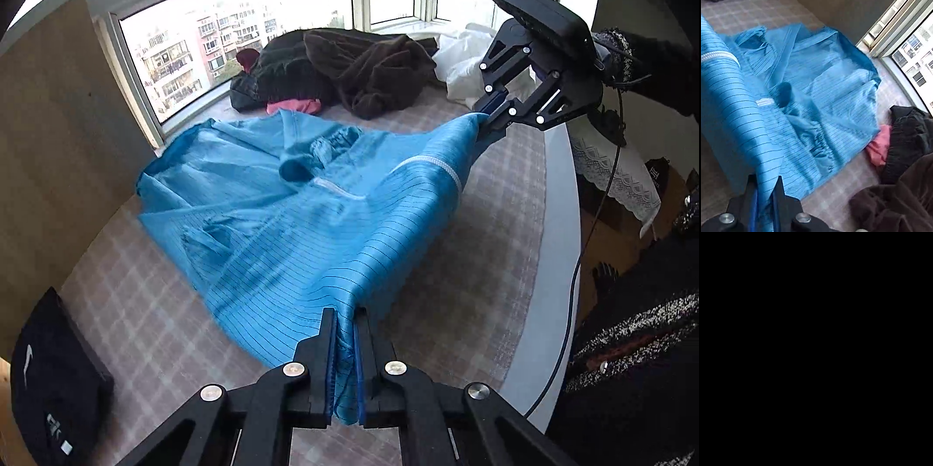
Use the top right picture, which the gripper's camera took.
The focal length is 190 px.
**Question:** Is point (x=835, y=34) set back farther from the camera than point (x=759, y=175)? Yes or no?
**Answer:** yes

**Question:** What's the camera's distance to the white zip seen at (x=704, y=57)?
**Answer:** 11.3 cm

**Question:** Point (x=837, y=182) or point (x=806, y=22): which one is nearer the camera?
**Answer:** point (x=837, y=182)

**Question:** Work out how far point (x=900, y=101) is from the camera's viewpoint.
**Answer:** 52.6 cm

